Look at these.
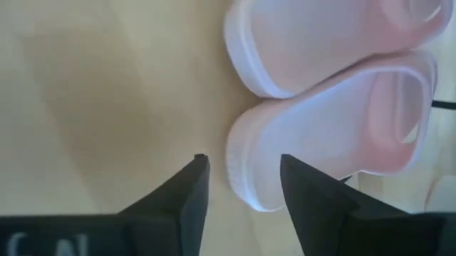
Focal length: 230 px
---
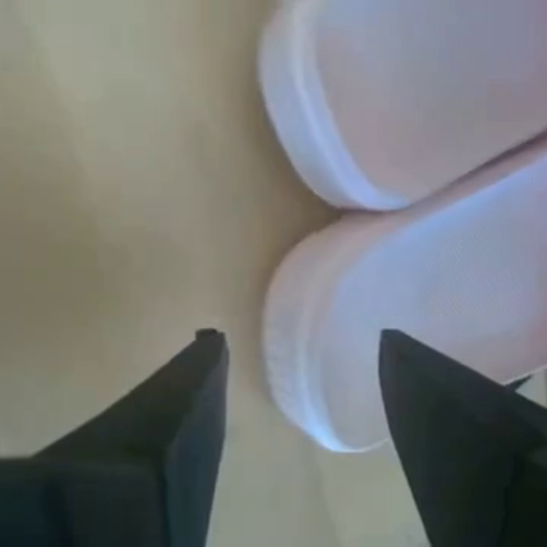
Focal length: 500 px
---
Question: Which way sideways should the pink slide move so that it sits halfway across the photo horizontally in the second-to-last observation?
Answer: left

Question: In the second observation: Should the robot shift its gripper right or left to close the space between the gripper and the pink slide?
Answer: right

